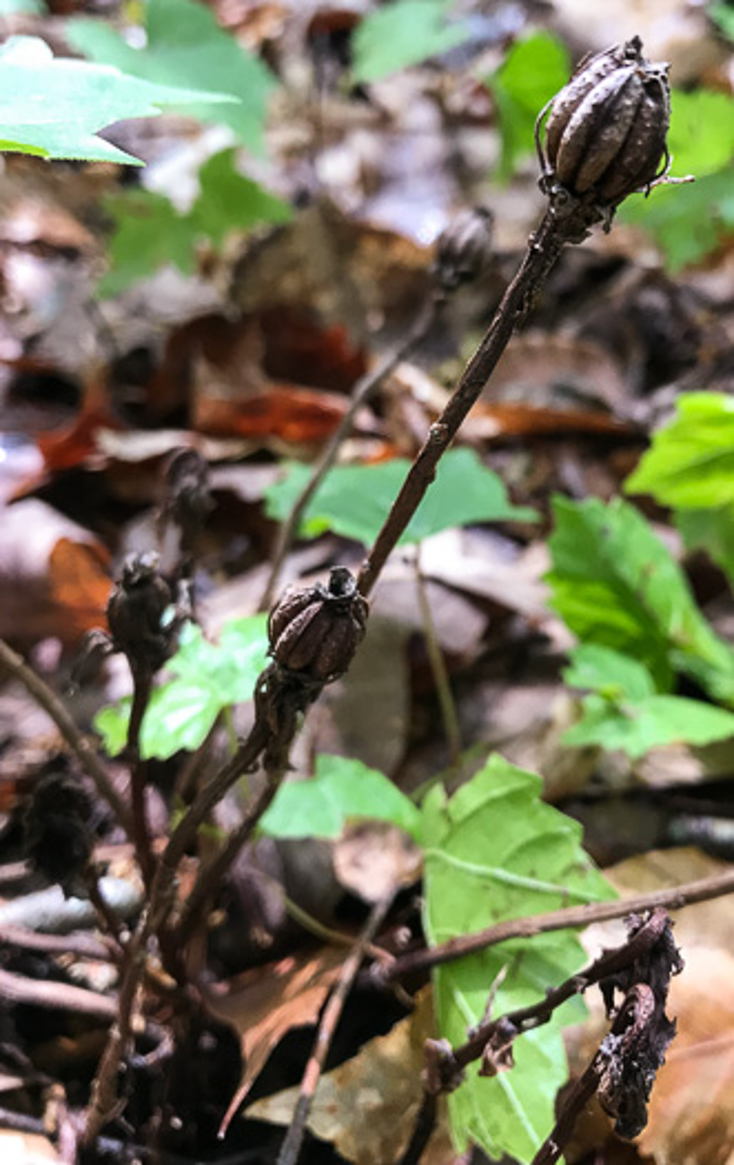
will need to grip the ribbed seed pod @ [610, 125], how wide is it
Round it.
Approx. 0.01 m
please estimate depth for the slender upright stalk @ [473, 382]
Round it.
Approx. 0.13 m
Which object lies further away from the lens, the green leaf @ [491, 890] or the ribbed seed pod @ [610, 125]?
The green leaf
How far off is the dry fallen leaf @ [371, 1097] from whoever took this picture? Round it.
Approx. 0.17 m
